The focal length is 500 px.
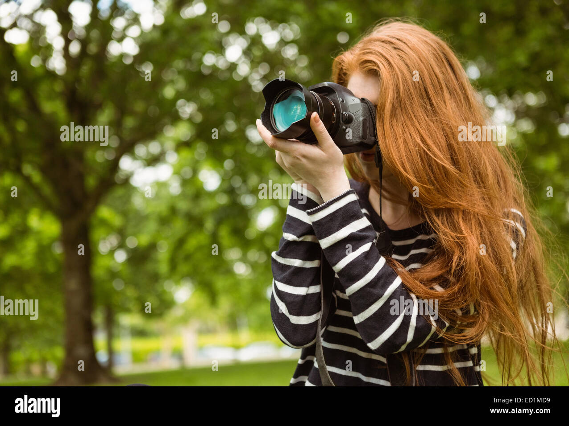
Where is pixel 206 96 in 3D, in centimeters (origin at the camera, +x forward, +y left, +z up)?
(687, 107, 161)

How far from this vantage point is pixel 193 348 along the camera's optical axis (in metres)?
37.8

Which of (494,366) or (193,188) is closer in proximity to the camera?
(494,366)

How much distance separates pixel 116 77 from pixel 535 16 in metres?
5.23

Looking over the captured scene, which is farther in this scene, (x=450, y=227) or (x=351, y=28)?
(x=351, y=28)

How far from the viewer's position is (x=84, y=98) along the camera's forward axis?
7.61m

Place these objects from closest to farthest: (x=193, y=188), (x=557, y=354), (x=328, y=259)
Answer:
(x=328, y=259) → (x=557, y=354) → (x=193, y=188)

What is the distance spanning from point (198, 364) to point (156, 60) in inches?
755

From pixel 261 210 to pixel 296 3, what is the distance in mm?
3647

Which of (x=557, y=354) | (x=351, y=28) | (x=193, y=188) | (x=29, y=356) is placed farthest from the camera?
(x=29, y=356)

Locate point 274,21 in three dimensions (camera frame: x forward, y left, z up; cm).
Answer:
(594, 12, 228)

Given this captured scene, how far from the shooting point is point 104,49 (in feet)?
22.6

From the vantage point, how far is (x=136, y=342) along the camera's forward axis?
3599cm

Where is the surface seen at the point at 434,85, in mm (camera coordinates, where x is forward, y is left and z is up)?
(1524, -456, 389)

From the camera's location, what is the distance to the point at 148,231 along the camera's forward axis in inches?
438

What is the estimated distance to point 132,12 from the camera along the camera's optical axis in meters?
6.26

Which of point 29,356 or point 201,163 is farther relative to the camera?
point 29,356

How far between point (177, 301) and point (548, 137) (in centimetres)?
1281

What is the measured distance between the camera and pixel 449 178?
57.2 inches

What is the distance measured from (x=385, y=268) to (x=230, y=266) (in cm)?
970

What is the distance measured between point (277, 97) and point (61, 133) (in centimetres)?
644

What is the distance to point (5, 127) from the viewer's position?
652 centimetres

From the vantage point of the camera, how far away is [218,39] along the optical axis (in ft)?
20.6
